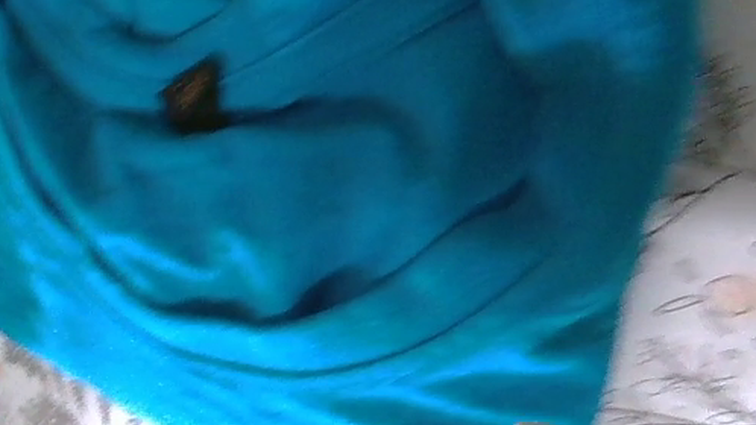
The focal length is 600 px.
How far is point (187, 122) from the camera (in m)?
0.139
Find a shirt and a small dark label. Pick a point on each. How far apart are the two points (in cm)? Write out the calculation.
Shirt: pixel (322, 201), depth ≈ 12.4 cm
Small dark label: pixel (193, 94), depth ≈ 13.7 cm
Offset in the image plane ≈ 4.0 cm
Depth offset = 13.7 - 12.4 = 1.3 cm
Distance = √(offset in the image plane² + depth offset²) = √(4.0² + 1.3²) = 4.2 cm
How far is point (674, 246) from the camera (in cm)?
12.3
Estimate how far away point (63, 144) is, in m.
0.157
